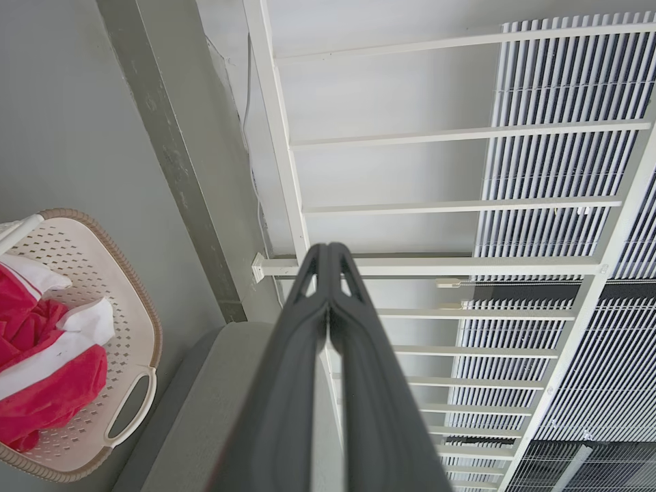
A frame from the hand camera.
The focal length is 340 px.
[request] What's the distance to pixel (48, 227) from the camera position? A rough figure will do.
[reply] The range from the camera to pixel (48, 227) is 14 inches.
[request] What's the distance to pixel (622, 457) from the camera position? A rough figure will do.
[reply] The range from the camera to pixel (622, 457) is 58 inches.
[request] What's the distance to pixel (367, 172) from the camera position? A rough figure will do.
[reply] The range from the camera to pixel (367, 172) is 42 inches.
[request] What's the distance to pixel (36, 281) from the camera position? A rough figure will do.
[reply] The range from the camera to pixel (36, 281) is 15 inches.
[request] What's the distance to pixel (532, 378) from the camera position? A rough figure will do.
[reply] The range from the camera to pixel (532, 378) is 47 inches.
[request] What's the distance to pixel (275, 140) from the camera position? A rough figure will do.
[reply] The range from the camera to pixel (275, 140) is 31 inches.
